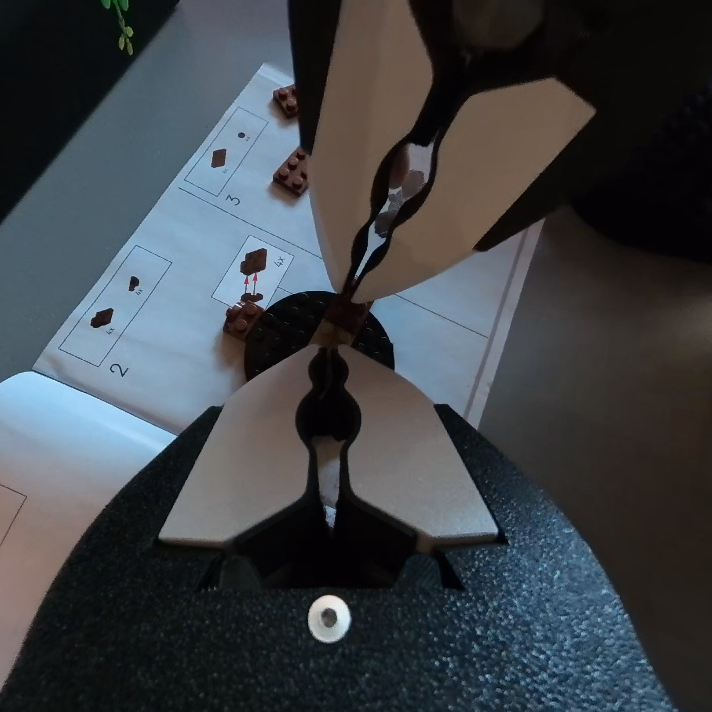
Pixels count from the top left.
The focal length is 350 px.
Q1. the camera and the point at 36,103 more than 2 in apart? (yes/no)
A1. Yes

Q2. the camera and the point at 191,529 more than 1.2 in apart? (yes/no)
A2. Yes

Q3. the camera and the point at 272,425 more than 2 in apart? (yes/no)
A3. Yes

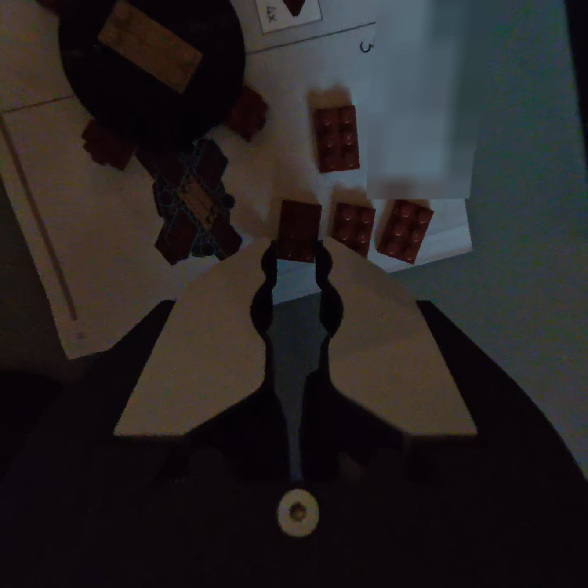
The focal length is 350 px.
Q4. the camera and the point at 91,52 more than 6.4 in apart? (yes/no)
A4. No

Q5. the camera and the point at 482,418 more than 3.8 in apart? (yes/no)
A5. No

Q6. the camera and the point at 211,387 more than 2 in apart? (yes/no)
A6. Yes

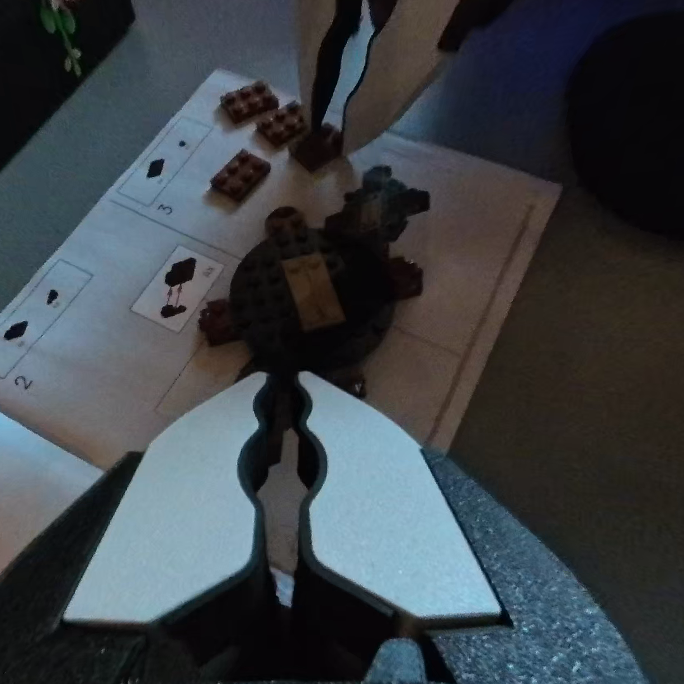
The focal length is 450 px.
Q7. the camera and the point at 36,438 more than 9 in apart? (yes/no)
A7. No

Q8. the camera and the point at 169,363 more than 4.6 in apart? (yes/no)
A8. Yes

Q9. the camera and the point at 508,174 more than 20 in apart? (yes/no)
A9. No

